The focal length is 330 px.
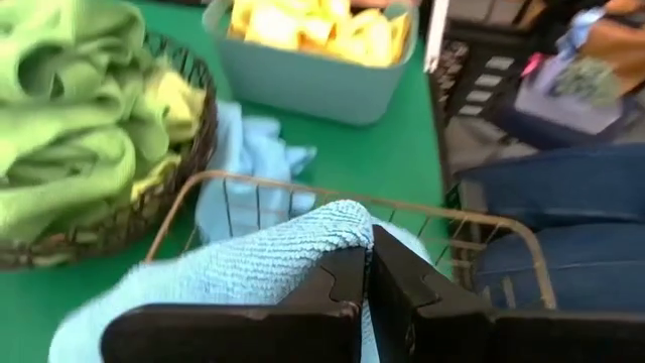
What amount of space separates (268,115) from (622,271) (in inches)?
23.37

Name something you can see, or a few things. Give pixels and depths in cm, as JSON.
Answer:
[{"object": "blue towel", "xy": [253, 264], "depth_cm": 8.7}]

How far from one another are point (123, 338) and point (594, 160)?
763 millimetres

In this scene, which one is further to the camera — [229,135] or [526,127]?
[526,127]

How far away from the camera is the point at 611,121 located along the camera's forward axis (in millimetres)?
942

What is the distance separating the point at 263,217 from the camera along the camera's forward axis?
1.159ft

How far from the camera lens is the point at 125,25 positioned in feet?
1.022

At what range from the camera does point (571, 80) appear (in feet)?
3.100

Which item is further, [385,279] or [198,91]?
[198,91]

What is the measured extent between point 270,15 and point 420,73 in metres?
0.328

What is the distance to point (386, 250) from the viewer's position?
0.084 m

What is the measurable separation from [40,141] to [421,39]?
0.626 m

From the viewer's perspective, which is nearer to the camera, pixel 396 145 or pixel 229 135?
pixel 229 135

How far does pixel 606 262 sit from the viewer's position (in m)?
0.502

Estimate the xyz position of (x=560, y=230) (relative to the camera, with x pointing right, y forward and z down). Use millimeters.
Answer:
(416, 569, 81)

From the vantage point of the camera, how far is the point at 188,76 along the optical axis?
396 mm

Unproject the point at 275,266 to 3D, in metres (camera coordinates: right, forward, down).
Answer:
(-0.013, 0.086, 0.022)

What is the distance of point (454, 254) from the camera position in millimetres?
400
